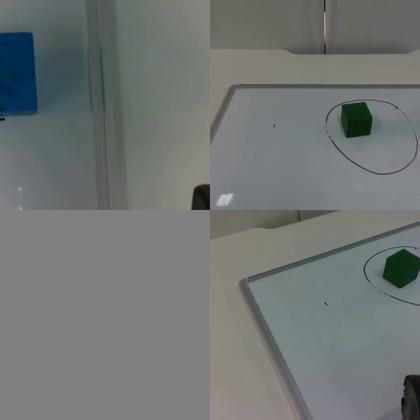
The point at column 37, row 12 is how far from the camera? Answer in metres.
0.287 metres
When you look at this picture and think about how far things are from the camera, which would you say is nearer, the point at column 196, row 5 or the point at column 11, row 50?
the point at column 11, row 50
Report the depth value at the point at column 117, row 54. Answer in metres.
0.297 metres
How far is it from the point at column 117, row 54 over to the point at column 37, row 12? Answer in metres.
0.070 metres
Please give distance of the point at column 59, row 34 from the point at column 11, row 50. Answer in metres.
0.066 metres
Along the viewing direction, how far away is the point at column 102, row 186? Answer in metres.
0.282 metres
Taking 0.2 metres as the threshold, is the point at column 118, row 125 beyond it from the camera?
yes
